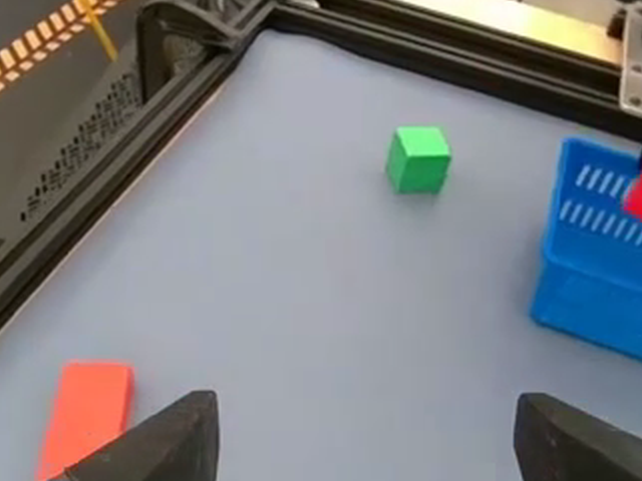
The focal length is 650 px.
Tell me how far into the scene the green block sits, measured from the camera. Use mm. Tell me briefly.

Maybe 404 millimetres.

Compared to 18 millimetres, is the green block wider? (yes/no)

Yes.

